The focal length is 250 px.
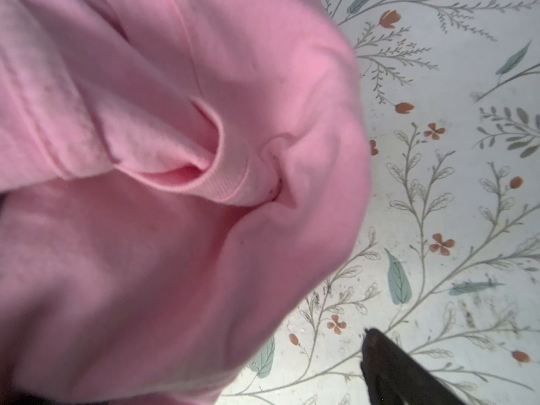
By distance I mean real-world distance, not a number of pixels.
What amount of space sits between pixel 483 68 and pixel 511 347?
0.172m

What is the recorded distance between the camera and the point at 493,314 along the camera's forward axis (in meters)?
0.168

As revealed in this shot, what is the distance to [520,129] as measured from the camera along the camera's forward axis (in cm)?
18.2

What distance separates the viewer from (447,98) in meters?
0.194

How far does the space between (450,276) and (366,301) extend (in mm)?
54

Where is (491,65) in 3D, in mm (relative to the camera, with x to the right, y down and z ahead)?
(154, -90, 192)

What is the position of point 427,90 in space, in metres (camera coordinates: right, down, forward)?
(0.115, -0.078, 0.197)

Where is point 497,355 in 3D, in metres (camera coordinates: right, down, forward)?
(0.135, 0.086, 0.164)

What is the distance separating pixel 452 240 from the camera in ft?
0.586

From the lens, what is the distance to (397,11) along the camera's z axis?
212mm

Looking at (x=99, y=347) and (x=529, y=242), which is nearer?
(x=99, y=347)

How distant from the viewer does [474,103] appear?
19.0 centimetres

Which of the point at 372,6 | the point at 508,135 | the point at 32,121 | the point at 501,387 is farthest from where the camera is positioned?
the point at 372,6

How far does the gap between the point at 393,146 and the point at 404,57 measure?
0.225 feet

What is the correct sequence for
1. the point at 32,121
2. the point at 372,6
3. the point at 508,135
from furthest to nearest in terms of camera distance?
the point at 372,6
the point at 508,135
the point at 32,121

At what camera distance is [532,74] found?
0.186m

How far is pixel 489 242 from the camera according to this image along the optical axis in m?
0.175

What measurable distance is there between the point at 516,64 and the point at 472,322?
0.542 ft

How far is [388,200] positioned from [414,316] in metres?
0.075

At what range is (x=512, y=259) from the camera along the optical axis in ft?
0.561

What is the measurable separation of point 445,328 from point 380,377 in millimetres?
112

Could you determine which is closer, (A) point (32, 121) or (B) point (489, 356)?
(A) point (32, 121)

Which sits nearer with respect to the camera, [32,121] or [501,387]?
[32,121]
